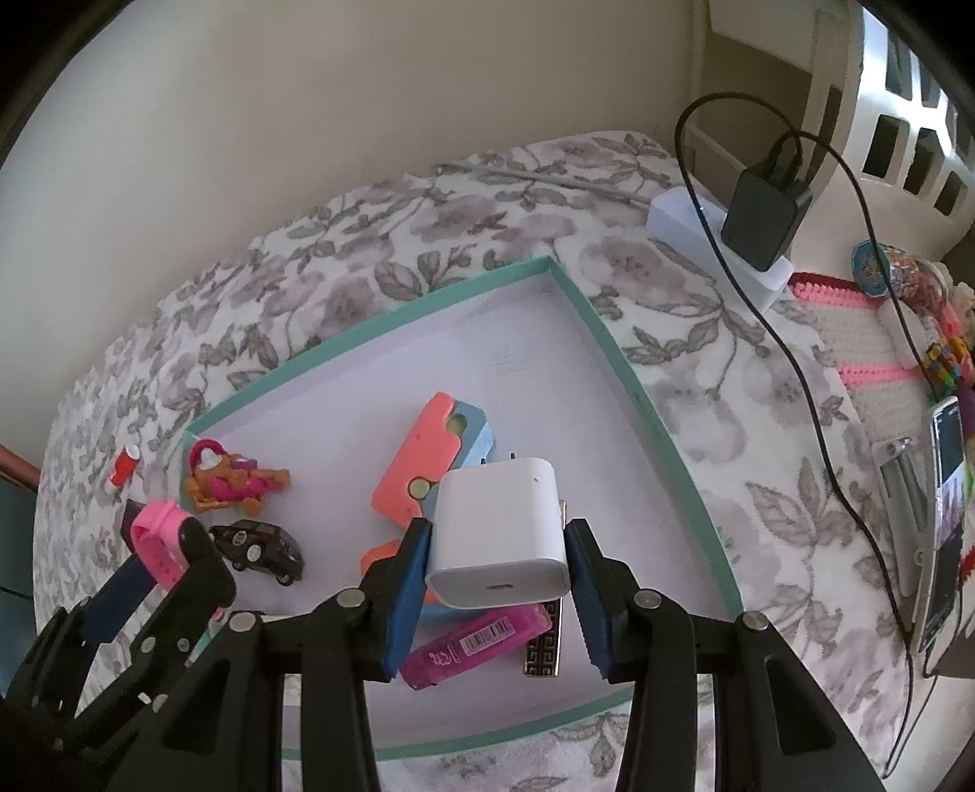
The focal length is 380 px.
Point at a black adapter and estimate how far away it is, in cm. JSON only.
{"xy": [769, 205], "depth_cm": 14.3}
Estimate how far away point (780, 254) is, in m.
0.172
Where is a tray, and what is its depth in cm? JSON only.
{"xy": [512, 339], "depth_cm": 22.0}
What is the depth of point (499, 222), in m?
0.270
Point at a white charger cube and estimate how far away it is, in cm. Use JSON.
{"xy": [495, 546], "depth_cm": 10.0}
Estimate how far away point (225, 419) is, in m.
0.220
